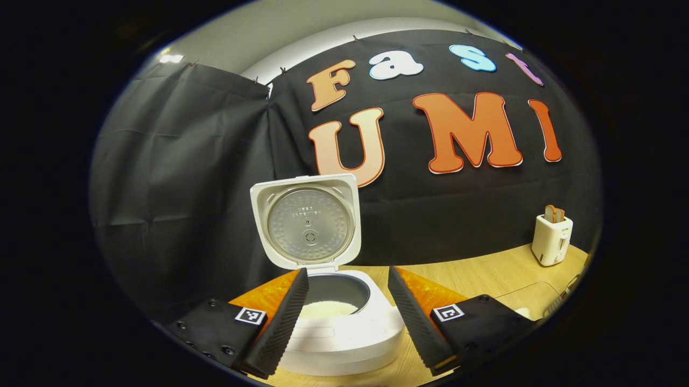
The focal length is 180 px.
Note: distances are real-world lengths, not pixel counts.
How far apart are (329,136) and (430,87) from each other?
0.465 m

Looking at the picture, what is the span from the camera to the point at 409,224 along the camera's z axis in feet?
1.865

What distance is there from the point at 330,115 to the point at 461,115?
0.522 meters

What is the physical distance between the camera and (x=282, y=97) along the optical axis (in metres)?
0.867

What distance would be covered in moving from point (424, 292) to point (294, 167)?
840mm

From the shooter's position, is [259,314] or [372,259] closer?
[259,314]

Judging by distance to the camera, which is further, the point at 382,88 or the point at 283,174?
the point at 283,174

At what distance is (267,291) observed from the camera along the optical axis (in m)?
0.098

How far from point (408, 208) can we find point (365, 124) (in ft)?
1.243

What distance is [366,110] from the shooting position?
1.888 feet

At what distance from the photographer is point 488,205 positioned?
422 millimetres

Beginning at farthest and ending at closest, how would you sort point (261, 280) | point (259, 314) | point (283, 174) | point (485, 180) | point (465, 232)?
point (283, 174), point (261, 280), point (465, 232), point (485, 180), point (259, 314)

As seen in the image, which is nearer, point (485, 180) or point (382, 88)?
point (485, 180)

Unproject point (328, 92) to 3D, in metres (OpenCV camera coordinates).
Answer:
(-0.070, -0.558, 0.677)

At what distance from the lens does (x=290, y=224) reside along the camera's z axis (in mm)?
378

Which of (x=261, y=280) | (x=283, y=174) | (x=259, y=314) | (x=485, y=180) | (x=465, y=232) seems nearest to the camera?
(x=259, y=314)

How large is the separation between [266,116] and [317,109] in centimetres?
43.2

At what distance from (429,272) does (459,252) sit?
14.9 cm

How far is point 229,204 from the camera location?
0.631 metres

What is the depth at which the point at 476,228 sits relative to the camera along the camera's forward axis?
0.467 metres

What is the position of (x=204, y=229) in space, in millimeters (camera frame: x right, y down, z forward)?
(-551, 151, 507)

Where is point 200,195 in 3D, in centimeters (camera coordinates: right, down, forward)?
(-57.3, -0.5, 51.7)

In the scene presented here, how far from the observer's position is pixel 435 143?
1.522 feet
